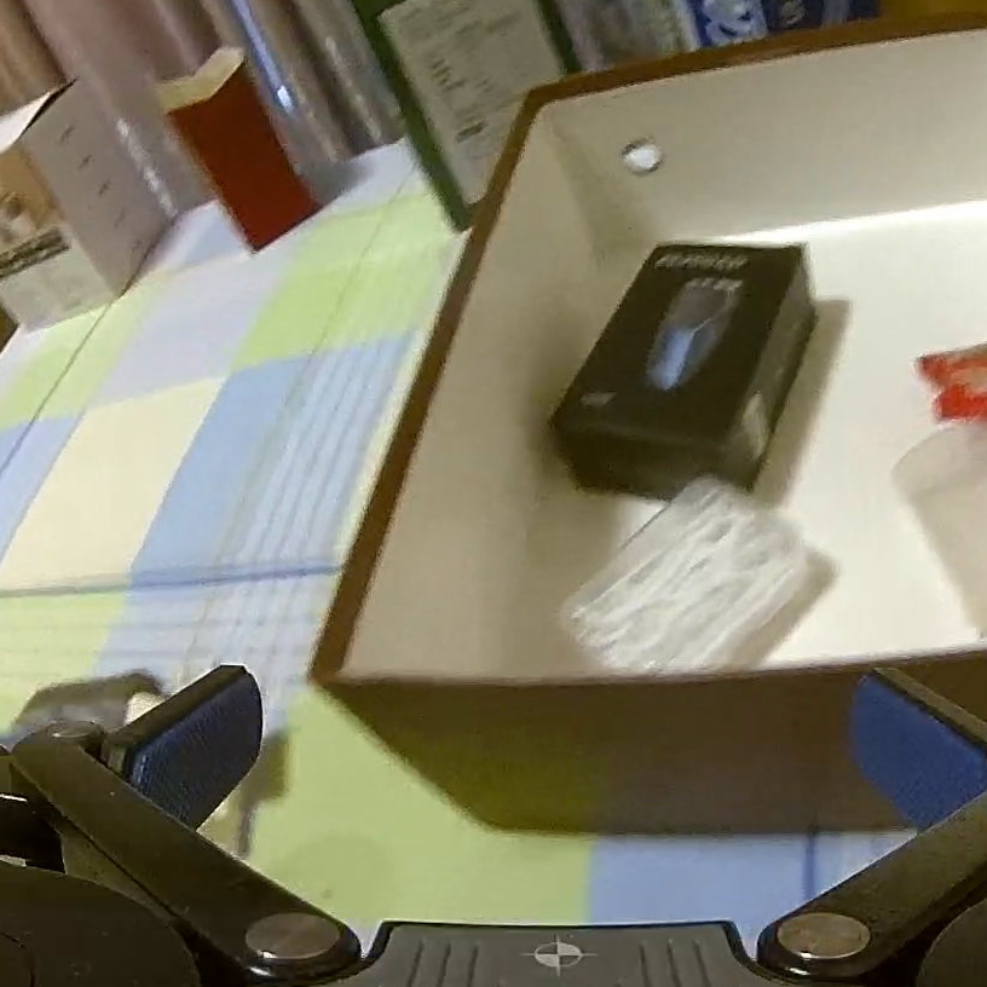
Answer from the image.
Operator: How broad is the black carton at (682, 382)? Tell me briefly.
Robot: From the image, the width of the black carton at (682, 382) is estimated at 8.6 centimeters.
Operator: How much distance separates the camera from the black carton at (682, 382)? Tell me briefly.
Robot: From where the picture was taken, the black carton at (682, 382) is about 36.9 centimeters away.
